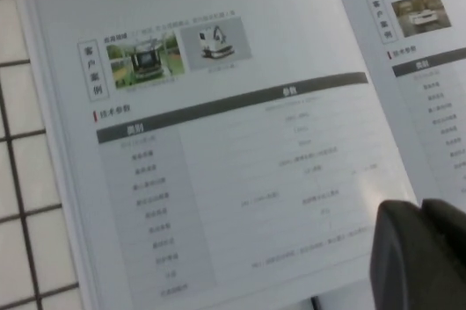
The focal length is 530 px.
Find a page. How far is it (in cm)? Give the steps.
Location: (229, 164)
Edges: (47, 119), (359, 51)
Size in pixels = √((359 − 47)² + (119 − 51)²) = 319 px
Actual size ≈ 21.6 cm
Distance = focal length × actual size / size in pixels = 530 × 21.6 / 319 = 35.9 cm
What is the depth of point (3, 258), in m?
0.289
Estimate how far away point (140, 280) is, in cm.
30.0
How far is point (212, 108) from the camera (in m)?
0.336
